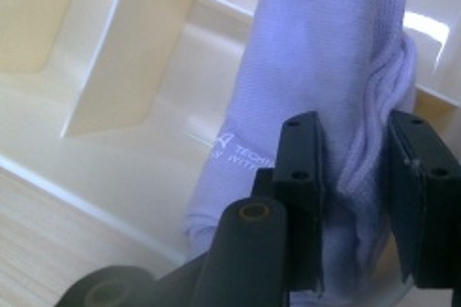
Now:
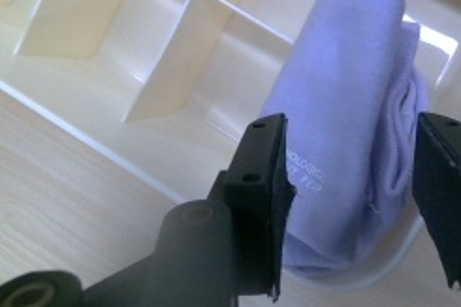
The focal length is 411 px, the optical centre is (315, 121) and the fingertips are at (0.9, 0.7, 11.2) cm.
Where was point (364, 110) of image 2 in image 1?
[338, 106]
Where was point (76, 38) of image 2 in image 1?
[15, 48]
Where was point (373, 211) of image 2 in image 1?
[359, 236]
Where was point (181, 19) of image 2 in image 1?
[118, 4]
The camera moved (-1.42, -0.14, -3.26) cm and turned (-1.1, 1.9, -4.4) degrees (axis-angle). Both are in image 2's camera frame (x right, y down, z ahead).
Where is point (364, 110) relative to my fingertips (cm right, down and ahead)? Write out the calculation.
Match in image 1: (338, 106)
Lens distortion: small
With the camera's turn undone = (338, 106) rotated by (1.1, -1.9, 4.4) degrees = (326, 99)
Shift in x = 326 - 364 = -38 px
Pixels from centre = 326 - 315 = 11 px
Depth = (focal length · move right - pixels from centre · move ahead) / shift = (411 · (-1.42) - 11 · (-3.26)) / (-38) = (-583.62 - (-35.86)) / (-38) = -547.76 / (-38) = 14.4 cm
Right of the camera = (x - centre x) · depth / focal length = (364 - 315) · 14.4 / 411 = 1.7 cm
Down from the camera = (y - centre y) · depth / focal length = (110 - 121) · 14.4 / 411 = -0.4 cm
From the fingertips = (right, down, depth) - fingertips = (1.7, -0.4, 14.4) - (0.9, 0.7, 11.2) = (0.8, -1.1, 3.2) cm
Is that point where the fingertips would close? no
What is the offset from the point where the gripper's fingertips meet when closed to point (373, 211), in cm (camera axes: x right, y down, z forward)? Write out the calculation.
Match in image 1: (359, 236)
Lens distortion: small
With the camera's turn undone = (359, 236) rotated by (1.1, -1.9, 4.4) degrees = (337, 230)
Shift in x = 337 - 373 = -36 px
Pixels from centre = 337 - 315 = 22 px
Depth = (focal length · move right - pixels from centre · move ahead) / shift = (411 · (-1.42) - 22 · (-3.26)) / (-36) = (-583.62 - (-71.72)) / (-36) = -511.9 / (-36) = 14.2 cm
Right of the camera = (x - centre x) · depth / focal length = (373 - 315) · 14.2 / 411 = 2.0 cm
Down from the camera = (y - centre y) · depth / focal length = (211 - 121) · 14.2 / 411 = 3.1 cm
From the fingertips = (right, down, depth) - fingertips = (2.0, 3.1, 14.2) - (0.9, 0.7, 11.2) = (1.1, 2.4, 3.0) cm
Is that point where the fingertips would close? no
